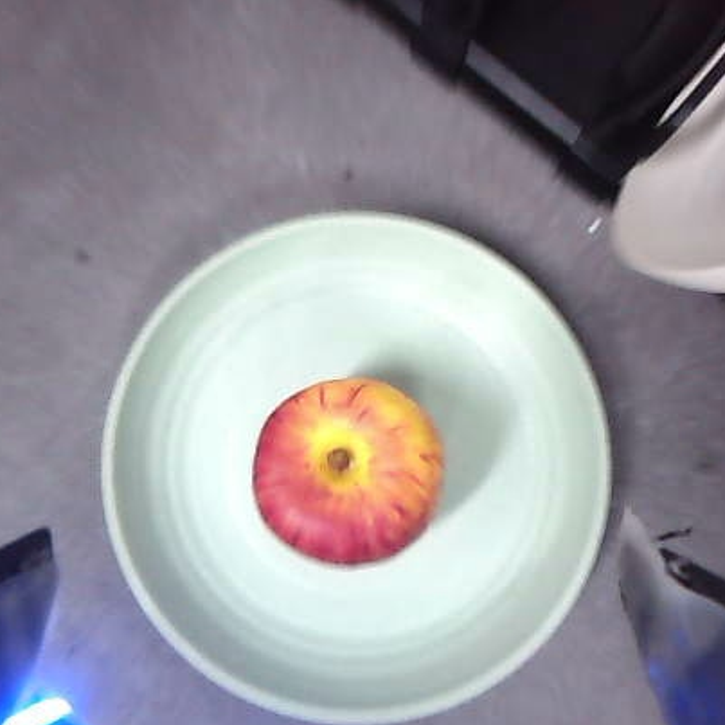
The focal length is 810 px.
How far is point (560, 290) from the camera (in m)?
0.340
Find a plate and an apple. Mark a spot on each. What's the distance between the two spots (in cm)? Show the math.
Plate: pixel (402, 301), depth ≈ 33.8 cm
Apple: pixel (346, 463), depth ≈ 27.4 cm
Gap in the image plane ≈ 6.7 cm
Depth gap = 33.8 - 27.4 = 6.4 cm
Distance = sqrt(gap in the image plane^2 + depth gap^2) = sqrt(6.7^2 + 6.4^2) = 9.3 cm
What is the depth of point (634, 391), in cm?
33.7
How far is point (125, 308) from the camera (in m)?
0.352
